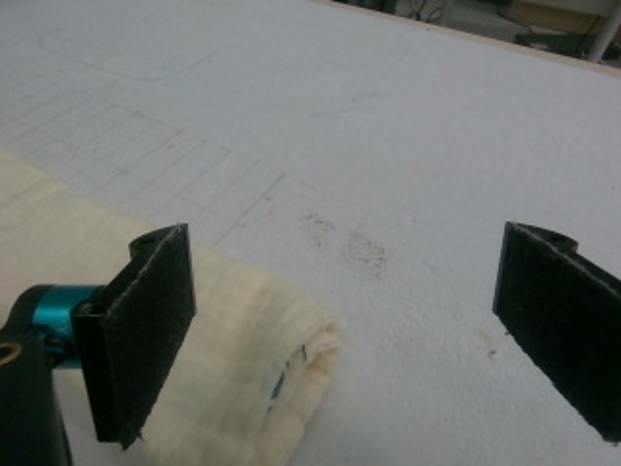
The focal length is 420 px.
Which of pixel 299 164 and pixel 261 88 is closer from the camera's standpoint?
pixel 299 164

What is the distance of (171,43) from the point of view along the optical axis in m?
0.356

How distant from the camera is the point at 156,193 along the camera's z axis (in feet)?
0.737

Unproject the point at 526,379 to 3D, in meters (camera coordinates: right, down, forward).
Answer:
(0.084, 0.057, 0.164)

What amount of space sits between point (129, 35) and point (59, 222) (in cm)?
25.0

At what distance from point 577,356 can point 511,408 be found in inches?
3.64

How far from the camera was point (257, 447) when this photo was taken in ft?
0.394

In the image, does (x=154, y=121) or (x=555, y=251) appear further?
(x=154, y=121)

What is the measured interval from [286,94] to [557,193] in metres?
0.188

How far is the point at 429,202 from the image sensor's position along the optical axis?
0.232 meters

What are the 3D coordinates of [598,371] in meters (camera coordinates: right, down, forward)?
(0.049, 0.024, 0.073)

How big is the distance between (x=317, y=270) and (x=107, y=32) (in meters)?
0.317

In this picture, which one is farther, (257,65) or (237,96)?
(257,65)

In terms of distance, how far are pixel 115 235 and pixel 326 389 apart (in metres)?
0.109

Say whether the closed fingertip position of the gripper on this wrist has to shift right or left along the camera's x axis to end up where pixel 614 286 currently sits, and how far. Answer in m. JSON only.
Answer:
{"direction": "right", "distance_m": 0.045}

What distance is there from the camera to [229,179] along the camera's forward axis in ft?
0.773

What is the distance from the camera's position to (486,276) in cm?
19.8

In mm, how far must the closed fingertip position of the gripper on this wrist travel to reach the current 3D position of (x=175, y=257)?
41

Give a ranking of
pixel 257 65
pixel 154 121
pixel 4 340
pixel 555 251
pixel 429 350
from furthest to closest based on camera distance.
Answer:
1. pixel 257 65
2. pixel 154 121
3. pixel 429 350
4. pixel 555 251
5. pixel 4 340

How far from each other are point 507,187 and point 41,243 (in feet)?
0.786

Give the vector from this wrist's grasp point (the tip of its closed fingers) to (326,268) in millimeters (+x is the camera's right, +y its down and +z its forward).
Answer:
(1, 10, 84)

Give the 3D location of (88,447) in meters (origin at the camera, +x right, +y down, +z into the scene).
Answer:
(-0.074, 0.072, 0.138)

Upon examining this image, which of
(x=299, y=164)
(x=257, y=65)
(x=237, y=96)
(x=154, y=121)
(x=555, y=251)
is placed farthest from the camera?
(x=257, y=65)

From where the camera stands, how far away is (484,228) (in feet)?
0.724

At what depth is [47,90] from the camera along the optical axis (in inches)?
11.49

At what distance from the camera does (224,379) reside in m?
0.144

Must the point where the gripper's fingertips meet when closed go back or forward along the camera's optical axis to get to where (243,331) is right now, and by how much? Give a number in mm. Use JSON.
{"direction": "forward", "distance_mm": 41}
